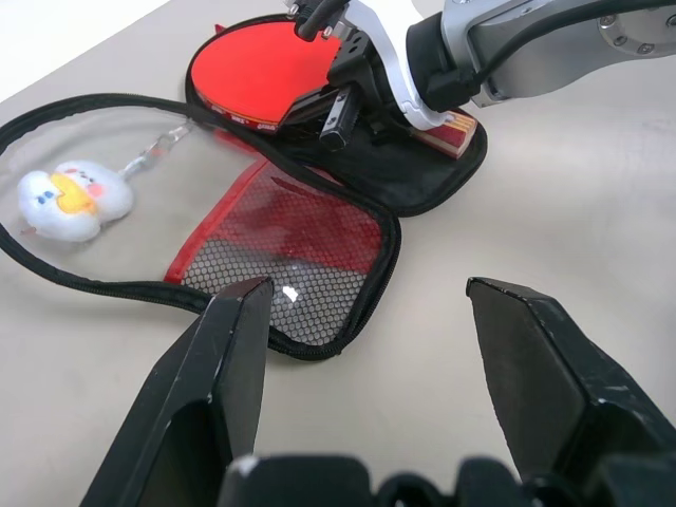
Q1. Which is at a greater distance from the camera, the spot at 174,165 or the spot at 285,361?
A1. the spot at 174,165

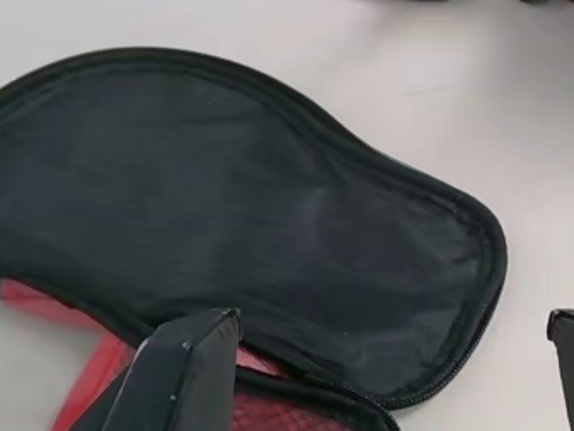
Q2. Which is at a greater distance from the camera, the spot at 247,401 or the spot at 159,297?
A2. the spot at 159,297

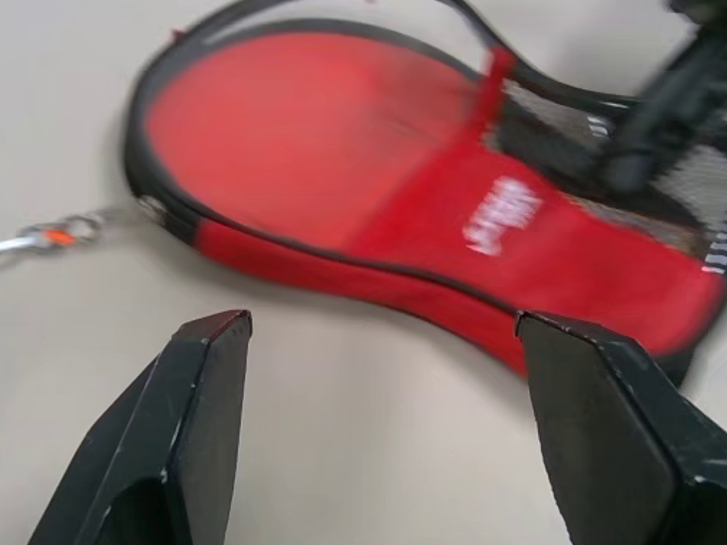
Q3. Which is at a greater distance from the camera, the spot at 178,378 or the spot at 501,134?
A3. the spot at 501,134

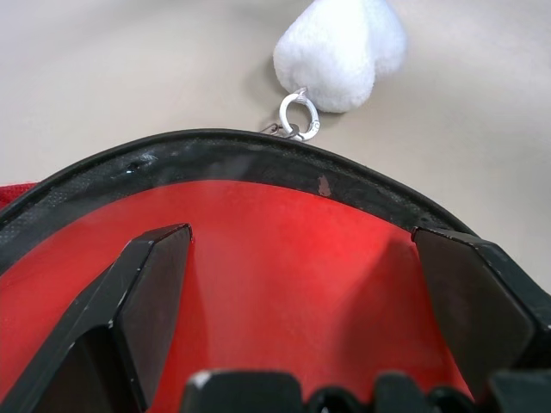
Q4. Which is at a greater distance from the camera, the spot at 213,169 or the spot at 163,342?
A4. the spot at 213,169

